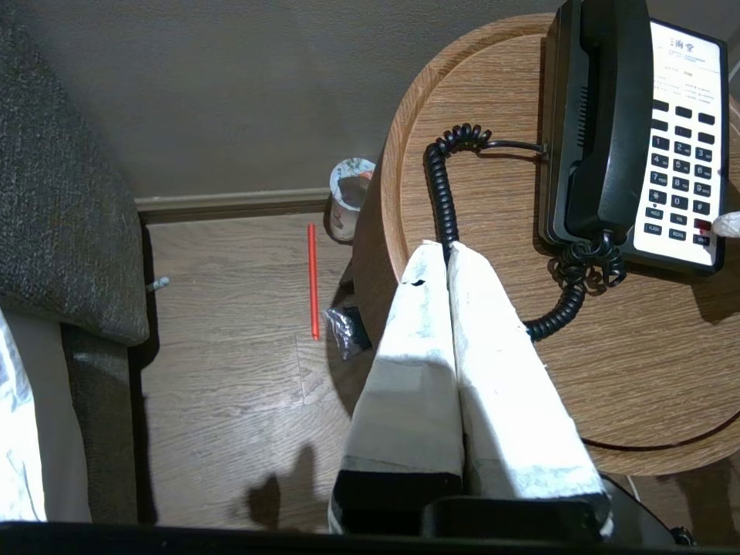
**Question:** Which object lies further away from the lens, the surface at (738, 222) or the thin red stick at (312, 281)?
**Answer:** thin red stick at (312, 281)

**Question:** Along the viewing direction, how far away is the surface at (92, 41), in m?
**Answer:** 0.524

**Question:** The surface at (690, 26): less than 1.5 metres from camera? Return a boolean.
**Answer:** True

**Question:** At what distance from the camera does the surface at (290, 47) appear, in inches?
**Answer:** 22.8

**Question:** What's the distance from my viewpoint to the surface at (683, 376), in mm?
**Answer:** 386

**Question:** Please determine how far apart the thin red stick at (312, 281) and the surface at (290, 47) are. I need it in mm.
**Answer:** 498

